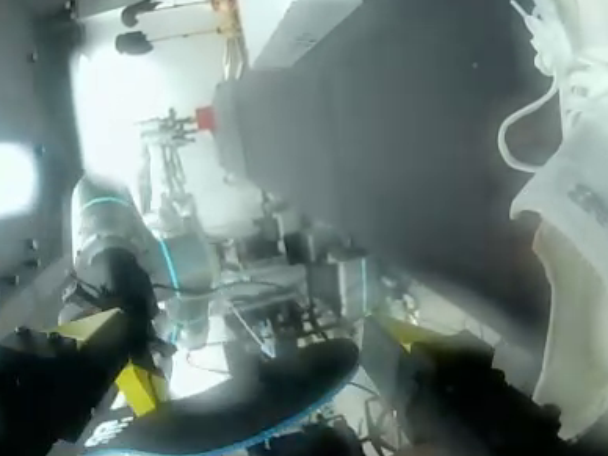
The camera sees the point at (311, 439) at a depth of 2.24 m.
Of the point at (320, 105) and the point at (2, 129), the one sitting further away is the point at (2, 129).
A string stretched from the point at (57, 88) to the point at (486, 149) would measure 5.16 m.
